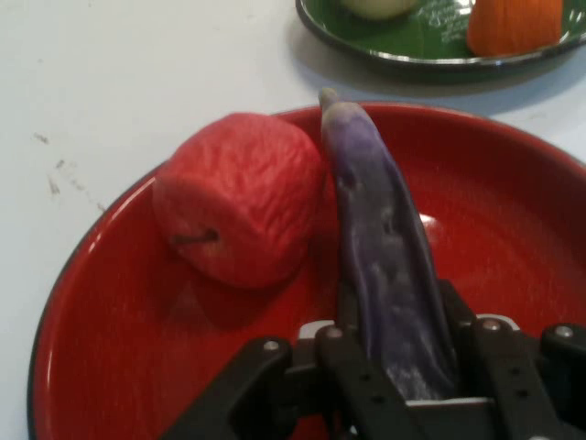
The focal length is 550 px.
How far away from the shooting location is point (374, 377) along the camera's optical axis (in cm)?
11.5

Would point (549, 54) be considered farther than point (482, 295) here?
Yes

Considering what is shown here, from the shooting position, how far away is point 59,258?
0.941 feet

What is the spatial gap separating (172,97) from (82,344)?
0.696 ft

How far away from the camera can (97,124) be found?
1.211ft

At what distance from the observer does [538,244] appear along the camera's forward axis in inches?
9.92

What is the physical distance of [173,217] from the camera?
23.4cm

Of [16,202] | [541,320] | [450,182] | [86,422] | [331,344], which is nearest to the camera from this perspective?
[331,344]

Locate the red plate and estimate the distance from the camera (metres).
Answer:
(100, 358), 0.221 metres

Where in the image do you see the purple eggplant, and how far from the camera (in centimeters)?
(385, 248), 18.6 centimeters

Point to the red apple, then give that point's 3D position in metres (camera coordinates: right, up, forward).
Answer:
(239, 196), at (-0.021, 0.009, 0.214)

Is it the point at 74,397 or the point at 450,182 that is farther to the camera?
the point at 450,182

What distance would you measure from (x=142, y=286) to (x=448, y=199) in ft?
0.504

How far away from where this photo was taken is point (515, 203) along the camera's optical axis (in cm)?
26.4

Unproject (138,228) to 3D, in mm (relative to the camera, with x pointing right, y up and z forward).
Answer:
(-72, -4, 257)

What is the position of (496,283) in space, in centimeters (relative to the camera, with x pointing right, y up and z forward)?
(8.9, -2.8, 24.5)

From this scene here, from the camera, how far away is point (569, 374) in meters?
0.140

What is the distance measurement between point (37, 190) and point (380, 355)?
24.5cm

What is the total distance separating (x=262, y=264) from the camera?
22.8 centimetres

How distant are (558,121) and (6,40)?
1.417 ft
